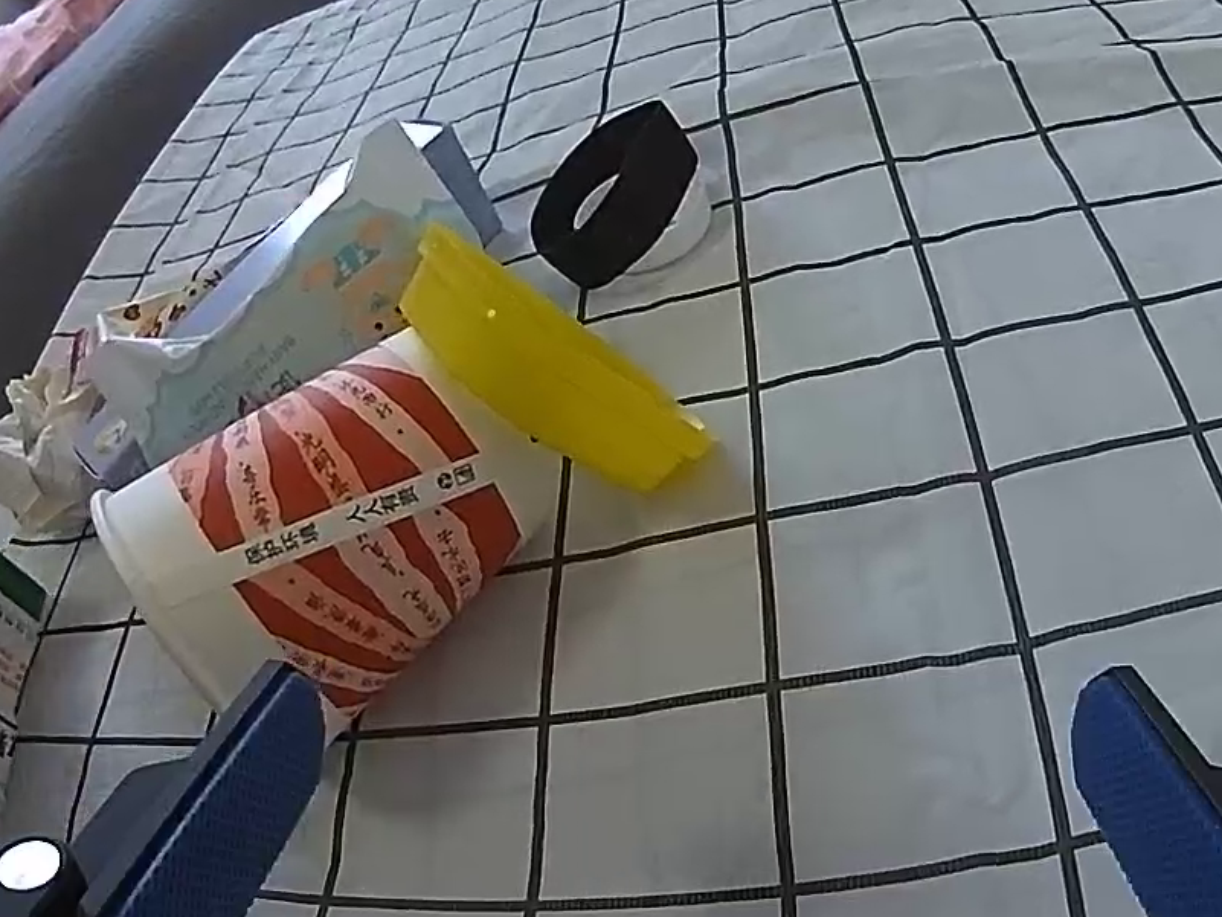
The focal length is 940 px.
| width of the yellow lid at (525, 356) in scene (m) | 0.023 |
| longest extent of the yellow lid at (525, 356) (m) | 0.066 |
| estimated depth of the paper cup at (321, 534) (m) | 0.159 |
